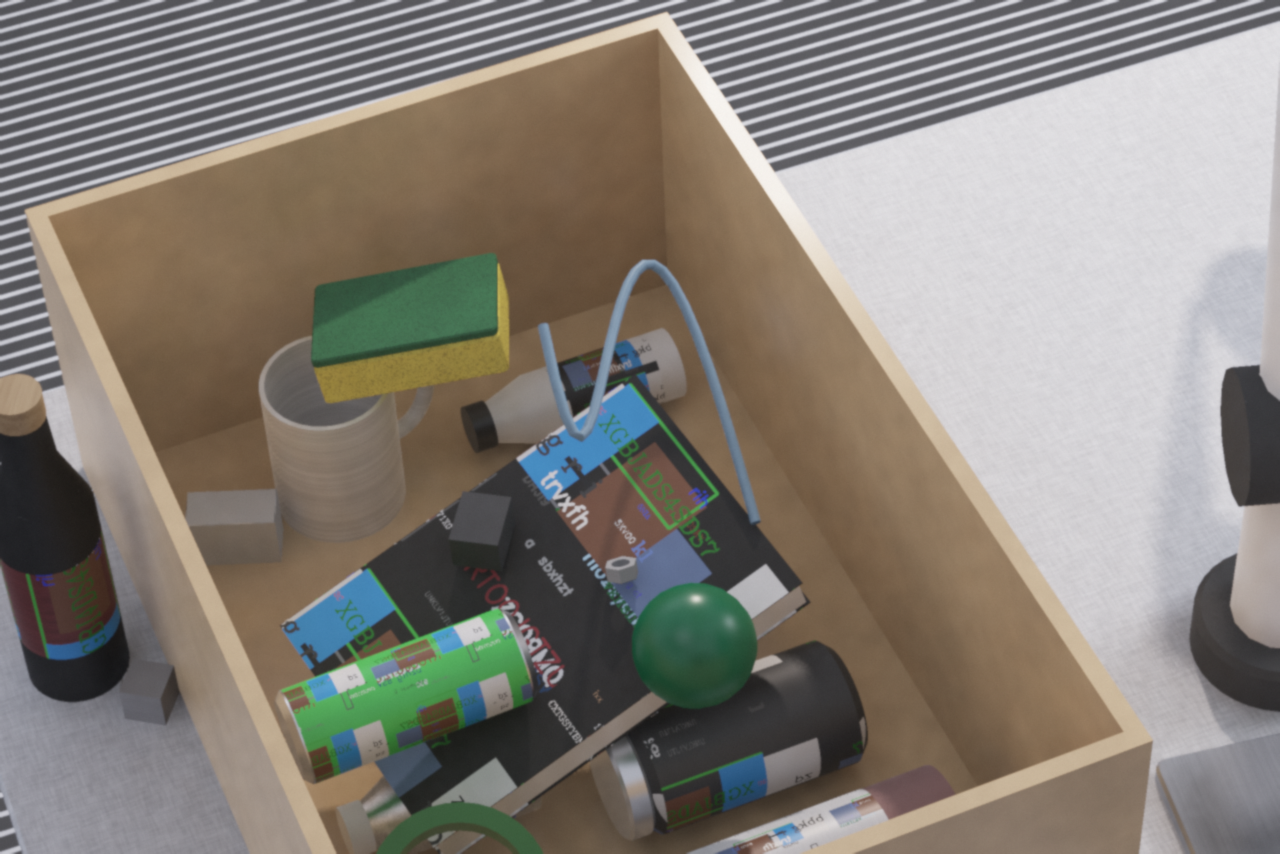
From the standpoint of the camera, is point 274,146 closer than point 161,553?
No

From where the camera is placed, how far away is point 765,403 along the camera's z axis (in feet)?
6.967

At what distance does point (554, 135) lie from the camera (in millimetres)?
2112

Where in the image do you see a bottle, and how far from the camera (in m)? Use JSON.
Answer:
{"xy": [54, 557], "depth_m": 1.941}

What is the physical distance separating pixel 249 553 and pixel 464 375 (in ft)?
0.594

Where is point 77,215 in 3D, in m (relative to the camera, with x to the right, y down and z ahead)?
(-0.322, -0.121, 2.002)

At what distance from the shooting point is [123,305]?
81.30 inches

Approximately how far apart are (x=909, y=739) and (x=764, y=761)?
0.368 feet

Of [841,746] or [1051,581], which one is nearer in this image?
[841,746]

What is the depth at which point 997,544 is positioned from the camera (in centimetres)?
180.8

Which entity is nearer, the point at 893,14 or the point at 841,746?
the point at 841,746

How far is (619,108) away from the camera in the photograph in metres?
2.119

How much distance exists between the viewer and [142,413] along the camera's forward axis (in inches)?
84.00

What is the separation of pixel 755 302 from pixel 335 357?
0.254 m

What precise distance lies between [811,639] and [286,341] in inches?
14.77

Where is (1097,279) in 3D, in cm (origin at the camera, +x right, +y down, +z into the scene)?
(29.3, -9.4, 224.0)

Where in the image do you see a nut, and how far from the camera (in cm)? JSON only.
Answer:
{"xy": [621, 570], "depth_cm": 190.3}

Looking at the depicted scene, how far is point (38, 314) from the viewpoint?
10.164 ft

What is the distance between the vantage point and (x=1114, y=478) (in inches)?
83.66
